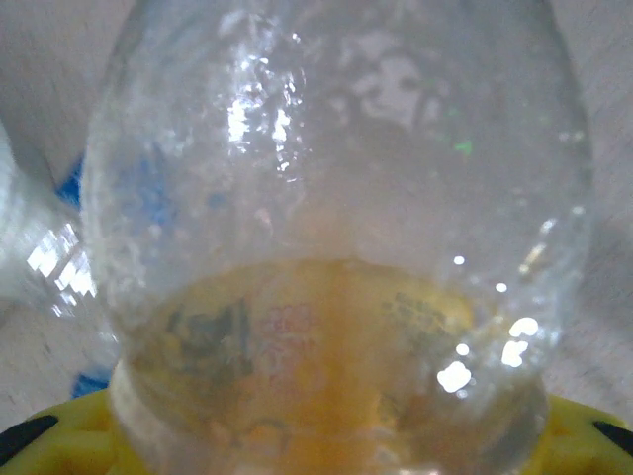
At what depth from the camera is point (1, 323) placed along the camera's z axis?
29.6cm

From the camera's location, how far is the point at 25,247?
259 mm

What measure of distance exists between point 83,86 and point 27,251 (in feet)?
0.616

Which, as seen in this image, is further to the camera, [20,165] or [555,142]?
[555,142]

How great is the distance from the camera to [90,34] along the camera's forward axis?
378mm

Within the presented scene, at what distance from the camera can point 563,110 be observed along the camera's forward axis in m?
0.353

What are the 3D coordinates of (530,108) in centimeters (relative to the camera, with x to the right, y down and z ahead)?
(19.8, -11.9, 35.2)

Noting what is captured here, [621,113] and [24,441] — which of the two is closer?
[24,441]

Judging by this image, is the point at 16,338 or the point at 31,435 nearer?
the point at 31,435

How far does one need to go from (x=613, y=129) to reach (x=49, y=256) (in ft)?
1.534

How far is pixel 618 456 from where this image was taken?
54 mm

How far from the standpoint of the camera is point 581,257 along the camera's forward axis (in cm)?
31.1

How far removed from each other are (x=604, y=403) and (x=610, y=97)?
0.270m

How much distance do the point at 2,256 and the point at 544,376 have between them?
1.293 ft

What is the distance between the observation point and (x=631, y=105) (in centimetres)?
35.2

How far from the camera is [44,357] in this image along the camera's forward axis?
28.9 cm

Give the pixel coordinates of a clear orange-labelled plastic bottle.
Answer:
[326, 247]

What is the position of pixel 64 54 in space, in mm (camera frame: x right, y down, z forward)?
(-245, -177, 371)
